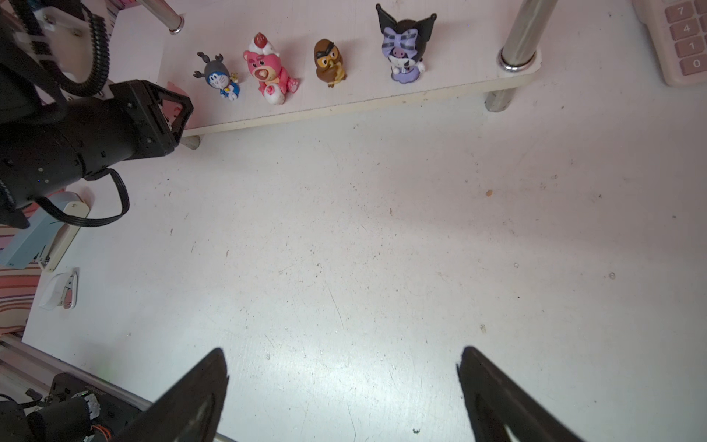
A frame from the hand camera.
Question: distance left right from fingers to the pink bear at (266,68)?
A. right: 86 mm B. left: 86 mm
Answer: B

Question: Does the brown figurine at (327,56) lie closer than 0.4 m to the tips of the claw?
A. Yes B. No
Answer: A

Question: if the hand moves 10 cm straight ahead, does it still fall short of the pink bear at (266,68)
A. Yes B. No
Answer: A

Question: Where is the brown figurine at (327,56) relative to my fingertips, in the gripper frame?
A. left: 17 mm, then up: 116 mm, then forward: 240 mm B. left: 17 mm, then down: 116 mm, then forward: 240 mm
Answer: A

